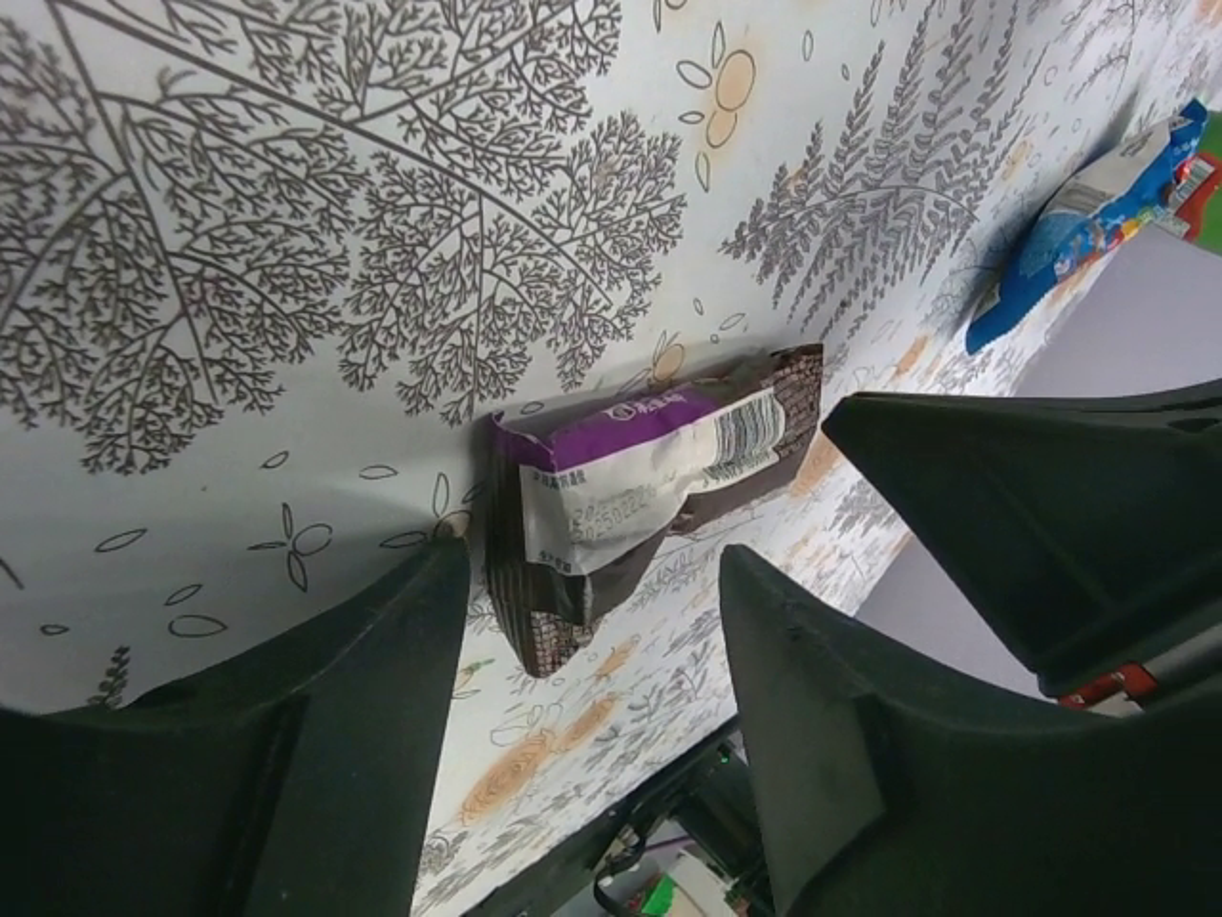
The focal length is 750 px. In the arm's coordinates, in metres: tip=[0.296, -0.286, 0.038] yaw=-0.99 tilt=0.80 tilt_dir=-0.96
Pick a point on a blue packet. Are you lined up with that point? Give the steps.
Blue packet: at (1110, 199)
Spot straight below the gripper: (589, 555)
Error right in the picture ≈ 0.288 m
Error up in the picture ≈ -0.032 m (as if seen from straight overhead; perspective puts the point's pixel above the landing spot)
Picture right, in the arm's axes = (cos(yaw), sin(yaw)) = (cos(-0.99), sin(-0.99)) = (0.549, -0.836)
Picture up, in the arm's axes = (-sin(yaw), cos(yaw)) = (0.836, 0.549)
Move = error right * picture right + error up * picture up = 0.288 * (0.549, -0.836) + (-0.032) * (0.836, 0.549) = (0.131, -0.258) m
New position = tip + move = (0.296, -0.286) + (0.131, -0.258) = (0.427, -0.544) m
Distance to move = sqrt(0.131^2 + (-0.258)^2) = 0.289 m
Lined up (within 0.02 m)? 0.289 >= 0.02, so no
